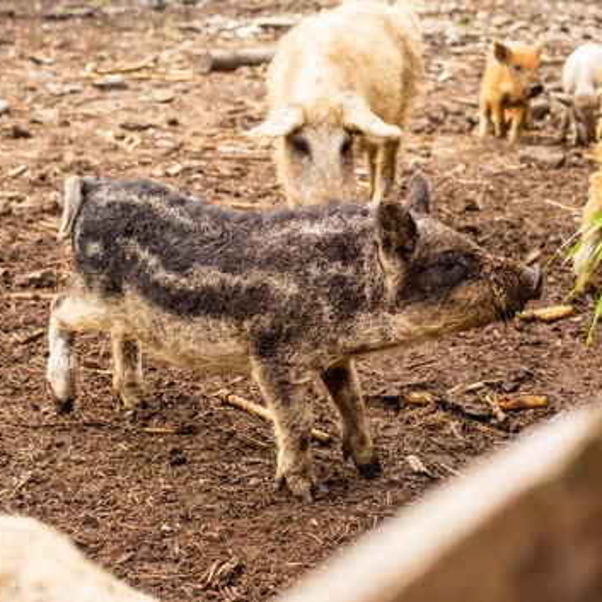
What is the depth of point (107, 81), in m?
9.789
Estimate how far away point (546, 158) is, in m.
8.758
